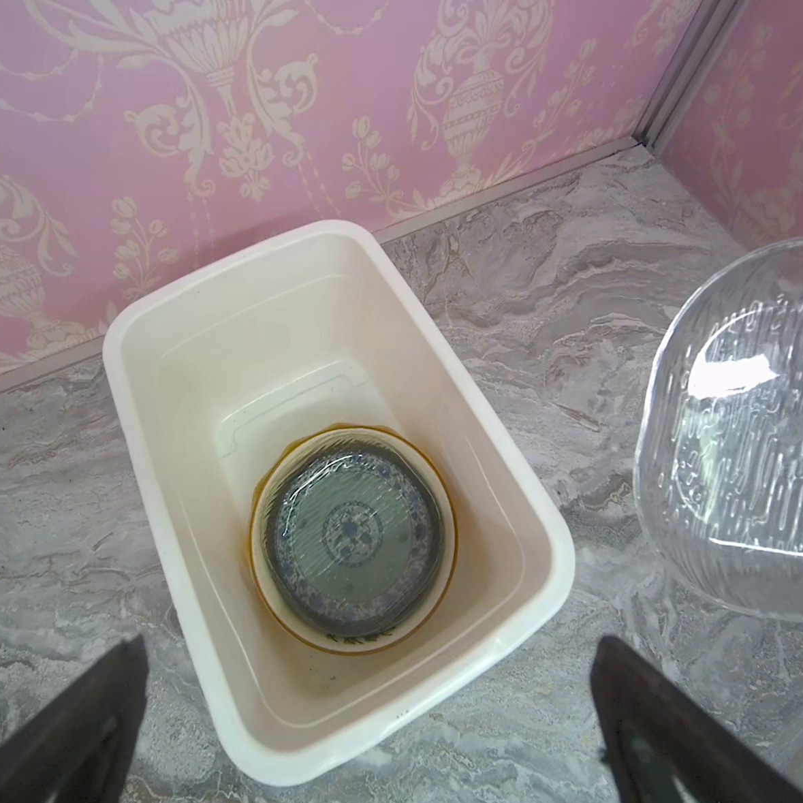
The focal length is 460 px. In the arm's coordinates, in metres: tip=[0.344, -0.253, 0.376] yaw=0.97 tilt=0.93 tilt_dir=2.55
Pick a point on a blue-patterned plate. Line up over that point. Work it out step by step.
Blue-patterned plate: pixel (349, 538)
Where the gripper would land: (369, 651)
Offset right in the image: about -0.016 m
Offset up in the image: about 0.084 m
Image right, in the arm's axes = (cos(yaw), sin(yaw)) = (cos(0.97), sin(0.97)) = (0.565, 0.825)
Image up, in the arm's axes = (-sin(yaw), cos(yaw)) = (-0.825, 0.565)
Move = offset right * image right + offset up * image up = -0.016 * (0.565, 0.825) + 0.084 * (-0.825, 0.565) = (-0.078, 0.034) m
Goal = tip + move = (0.344, -0.253) + (-0.078, 0.034) = (0.266, -0.219) m
Distance to move = sqrt((-0.078)^2 + 0.034^2) = 0.085 m
Lined up to begin with (within 0.02 m)? 0.085 >= 0.02, so no
